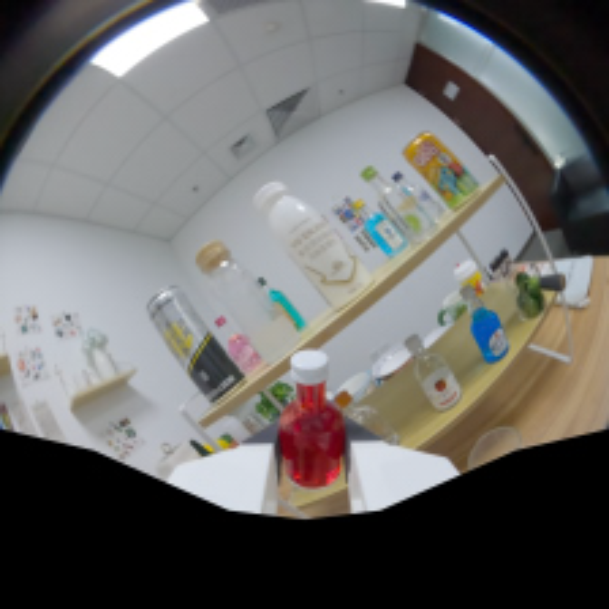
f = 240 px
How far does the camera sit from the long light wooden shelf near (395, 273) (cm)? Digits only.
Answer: 19.1
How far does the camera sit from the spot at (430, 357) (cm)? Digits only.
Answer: 22.1
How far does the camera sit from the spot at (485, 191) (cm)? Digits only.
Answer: 17.3
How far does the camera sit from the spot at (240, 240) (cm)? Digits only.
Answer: 209.0
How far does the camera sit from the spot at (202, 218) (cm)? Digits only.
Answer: 212.5
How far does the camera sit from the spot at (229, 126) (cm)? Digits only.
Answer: 140.8
